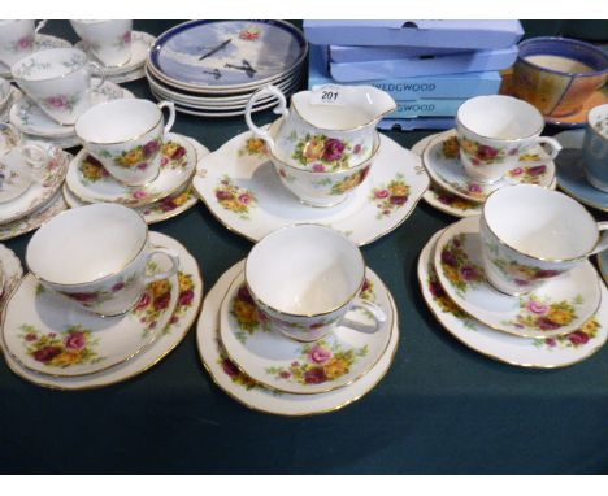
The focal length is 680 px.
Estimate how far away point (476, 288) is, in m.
0.56
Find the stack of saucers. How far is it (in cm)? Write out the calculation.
Location: (299, 326)
Edges: (203, 357), (390, 295)
Apparent size = √((390 − 203)² + (357 − 295)²) = 197 px
Real size ≈ 15.4 cm
Depth = focal length × real size ÷ apparent size = 680 × 15.4 ÷ 197 = 53.2 cm
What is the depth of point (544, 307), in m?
0.56
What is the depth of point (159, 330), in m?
0.53
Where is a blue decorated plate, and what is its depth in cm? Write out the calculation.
Location: (226, 53)
Edges: (148, 61), (307, 47)
Apparent size = √((307 − 148)² + (61 − 47)²) = 160 px
Real size ≈ 18.3 cm
Depth = focal length × real size ÷ apparent size = 680 × 18.3 ÷ 160 = 77.8 cm
